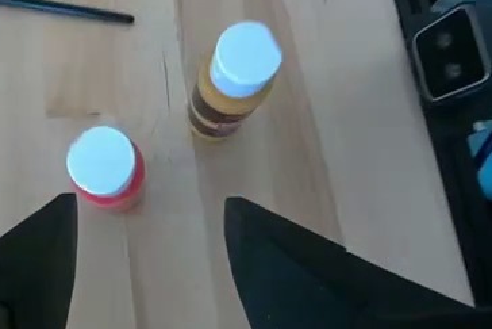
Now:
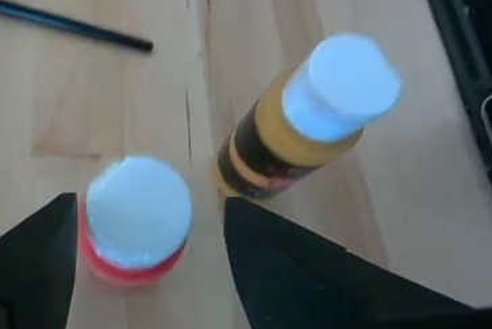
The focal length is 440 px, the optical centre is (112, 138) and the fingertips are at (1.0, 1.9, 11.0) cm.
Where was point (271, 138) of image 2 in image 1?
[208, 98]
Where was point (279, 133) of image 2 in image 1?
[212, 94]
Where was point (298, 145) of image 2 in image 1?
[226, 102]
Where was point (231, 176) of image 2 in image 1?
[196, 121]
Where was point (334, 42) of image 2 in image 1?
[235, 30]
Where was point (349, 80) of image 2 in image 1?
[249, 57]
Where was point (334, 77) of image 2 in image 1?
[238, 56]
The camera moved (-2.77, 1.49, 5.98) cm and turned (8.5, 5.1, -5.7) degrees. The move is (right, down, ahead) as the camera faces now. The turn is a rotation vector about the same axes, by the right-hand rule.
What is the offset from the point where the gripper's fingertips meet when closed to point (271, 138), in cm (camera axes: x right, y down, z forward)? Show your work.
In image 1: (208, 98)
Lens distortion: small
Without the rotation = (208, 98) rotated by (-8.5, -5.1, 5.7) degrees = (168, 171)
Parallax in x = 168 - 271 = -103 px
Pixels from centre = 168 - 112 = 56 px
Depth = (focal length * move right - pixels from centre * move ahead) / parallax = (440 * (-2.77) - 56 * 5.98) / (-103) = (-1218.8 - 334.88) / (-103) = -1553.68 / (-103) = 15.1 cm
Right of the camera = (x - centre x) * depth / focal length = (271 - 112) * 15.1 / 440 = 5.5 cm
Down from the camera = (y - centre y) * depth / focal length = (138 - 138) * 15.1 / 440 = 0.0 cm
From the fingertips = (right, down, depth) - fingertips = (5.5, 0.0, 15.1) - (1.0, 1.9, 11.0) = (4.5, -1.9, 4.1) cm
Between the fingers? no
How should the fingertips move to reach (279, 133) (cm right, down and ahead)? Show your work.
In image 1: (212, 94)
Lens distortion: small
Without the rotation = (212, 94) rotated by (-8.5, -5.1, 5.7) degrees = (172, 168)
Parallax in x = 172 - 279 = -107 px
Pixels from centre = 172 - 112 = 60 px
Depth = (focal length * move right - pixels from centre * move ahead) / parallax = (440 * (-2.77) - 60 * 5.98) / (-107) = (-1218.8 - 358.8) / (-107) = -1577.6 / (-107) = 14.7 cm
Right of the camera = (x - centre x) * depth / focal length = (279 - 112) * 14.7 / 440 = 5.6 cm
Down from the camera = (y - centre y) * depth / focal length = (133 - 138) * 14.7 / 440 = -0.2 cm
From the fingertips = (right, down, depth) - fingertips = (5.6, -0.2, 14.7) - (1.0, 1.9, 11.0) = (4.6, -2.1, 3.7) cm
Between the fingers? no
